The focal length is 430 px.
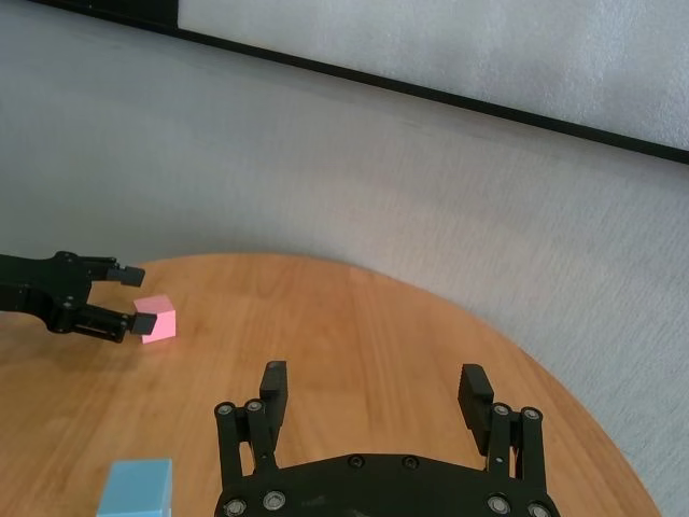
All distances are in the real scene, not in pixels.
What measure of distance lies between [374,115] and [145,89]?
0.378 m

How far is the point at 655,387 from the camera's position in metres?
0.497

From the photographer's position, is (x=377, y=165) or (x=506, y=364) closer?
(x=506, y=364)

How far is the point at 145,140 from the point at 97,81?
122mm

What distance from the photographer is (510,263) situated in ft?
1.696

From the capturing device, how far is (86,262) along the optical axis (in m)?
0.388

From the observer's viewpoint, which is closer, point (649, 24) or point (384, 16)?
point (649, 24)

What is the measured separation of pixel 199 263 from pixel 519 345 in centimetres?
42.4

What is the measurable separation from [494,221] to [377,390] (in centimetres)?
25.0

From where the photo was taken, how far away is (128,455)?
29.7 cm

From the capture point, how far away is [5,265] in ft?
1.092

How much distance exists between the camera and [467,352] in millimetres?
471

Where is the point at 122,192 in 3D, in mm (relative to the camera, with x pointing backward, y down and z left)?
(-761, -124, 401)

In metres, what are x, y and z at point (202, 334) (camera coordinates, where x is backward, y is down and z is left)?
(-0.420, 0.073, 0.140)

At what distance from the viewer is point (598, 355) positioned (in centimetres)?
51.3

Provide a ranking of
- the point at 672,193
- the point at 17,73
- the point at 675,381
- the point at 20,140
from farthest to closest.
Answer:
the point at 20,140
the point at 17,73
the point at 675,381
the point at 672,193

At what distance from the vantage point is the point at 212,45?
1.762 ft

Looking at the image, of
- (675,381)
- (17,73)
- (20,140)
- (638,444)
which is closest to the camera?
(675,381)

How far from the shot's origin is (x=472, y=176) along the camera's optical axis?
499mm

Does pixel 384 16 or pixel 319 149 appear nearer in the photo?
pixel 384 16

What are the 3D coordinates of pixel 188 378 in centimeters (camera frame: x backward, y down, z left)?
(-36.7, 10.2, 13.5)

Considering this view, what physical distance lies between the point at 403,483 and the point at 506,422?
52 mm

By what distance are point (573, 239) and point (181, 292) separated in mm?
445
